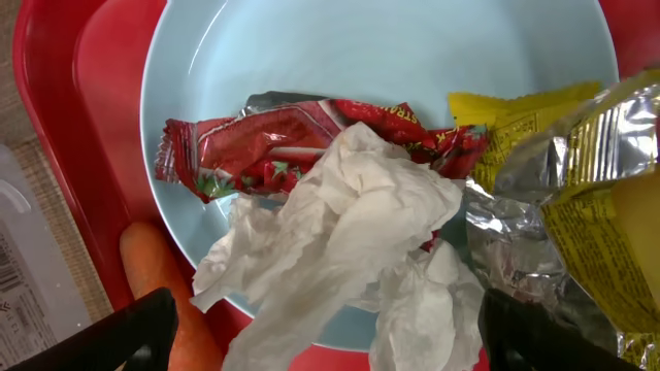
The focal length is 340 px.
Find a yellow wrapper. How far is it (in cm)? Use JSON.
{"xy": [517, 117], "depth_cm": 12.8}
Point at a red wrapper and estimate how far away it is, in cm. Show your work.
Position in the image: (249, 154)
Edges: (157, 160), (484, 130)
Size in pixels = sqrt((484 - 157)^2 + (160 - 130)^2) = 328 px
Actual size: about 12.2 cm
Distance from the camera = focal length * actual size / size in pixels = 340 * 12.2 / 328 = 12.6 cm
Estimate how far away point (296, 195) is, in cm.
10.5
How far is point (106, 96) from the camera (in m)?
0.153
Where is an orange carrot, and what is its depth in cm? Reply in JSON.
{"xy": [147, 258], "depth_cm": 14.5}
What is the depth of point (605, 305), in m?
0.104
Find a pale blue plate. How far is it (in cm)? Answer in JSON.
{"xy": [384, 52], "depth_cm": 14.3}
